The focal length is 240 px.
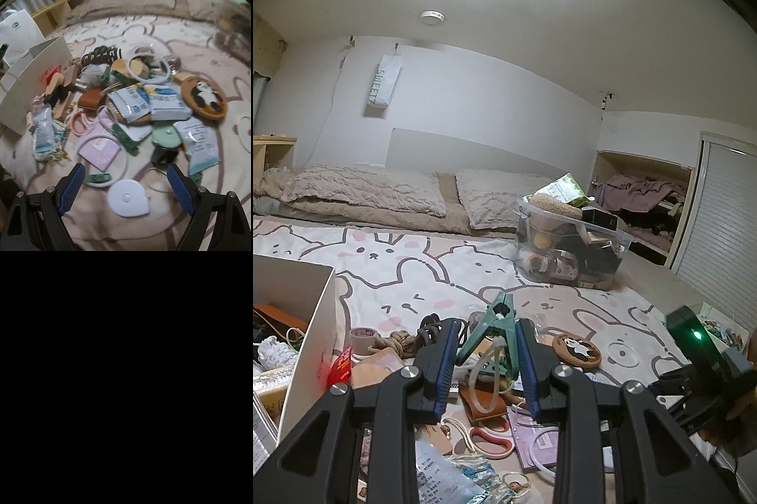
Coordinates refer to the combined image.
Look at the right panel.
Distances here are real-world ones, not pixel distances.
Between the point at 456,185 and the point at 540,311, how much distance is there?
83.7cm

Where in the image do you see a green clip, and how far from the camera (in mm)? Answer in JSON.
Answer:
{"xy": [501, 324], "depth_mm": 118}

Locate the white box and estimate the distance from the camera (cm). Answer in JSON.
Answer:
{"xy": [308, 306], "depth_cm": 25.8}

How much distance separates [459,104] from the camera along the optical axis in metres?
1.119

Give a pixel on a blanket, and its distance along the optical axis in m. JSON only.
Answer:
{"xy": [363, 194], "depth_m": 0.748}

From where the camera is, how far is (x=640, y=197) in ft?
4.293

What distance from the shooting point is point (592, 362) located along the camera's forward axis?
34.6cm

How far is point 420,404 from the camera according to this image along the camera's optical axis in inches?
2.47

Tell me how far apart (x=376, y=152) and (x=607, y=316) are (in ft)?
4.122

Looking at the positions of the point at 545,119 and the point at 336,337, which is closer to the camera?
the point at 336,337

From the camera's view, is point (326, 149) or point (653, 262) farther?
point (653, 262)

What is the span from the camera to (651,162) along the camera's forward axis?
1.251 metres

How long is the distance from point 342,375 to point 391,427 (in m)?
0.217

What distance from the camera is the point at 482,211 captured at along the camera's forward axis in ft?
3.235

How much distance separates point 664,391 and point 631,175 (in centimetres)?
178.7

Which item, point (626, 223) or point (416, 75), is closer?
point (416, 75)

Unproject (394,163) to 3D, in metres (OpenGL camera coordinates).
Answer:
(-0.570, 0.482, -1.104)

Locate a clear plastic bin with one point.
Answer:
(568, 252)

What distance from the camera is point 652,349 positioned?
448 millimetres

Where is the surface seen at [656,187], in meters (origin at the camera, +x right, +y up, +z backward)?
(0.957, 0.413, -1.236)

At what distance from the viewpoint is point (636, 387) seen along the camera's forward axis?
6.4 centimetres
